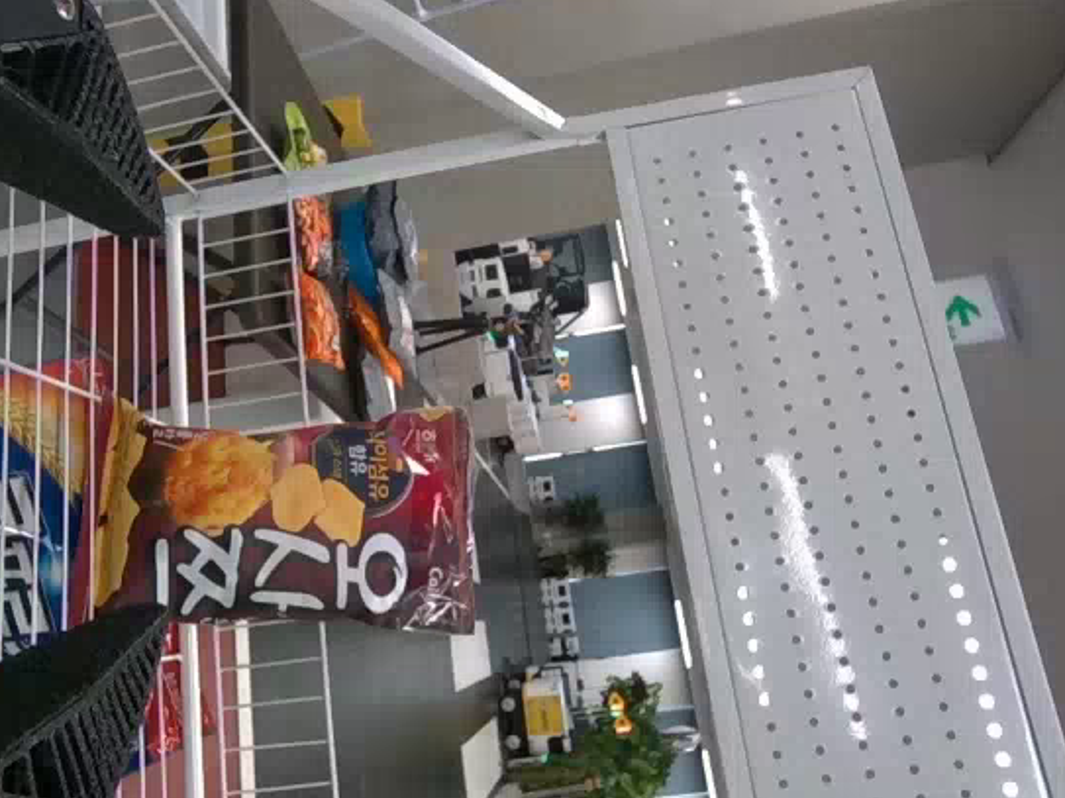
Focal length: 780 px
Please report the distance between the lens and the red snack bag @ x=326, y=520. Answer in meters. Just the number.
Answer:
0.483
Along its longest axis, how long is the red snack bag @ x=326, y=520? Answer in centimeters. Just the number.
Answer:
21.5
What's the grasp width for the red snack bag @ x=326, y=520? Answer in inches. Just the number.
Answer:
4.4
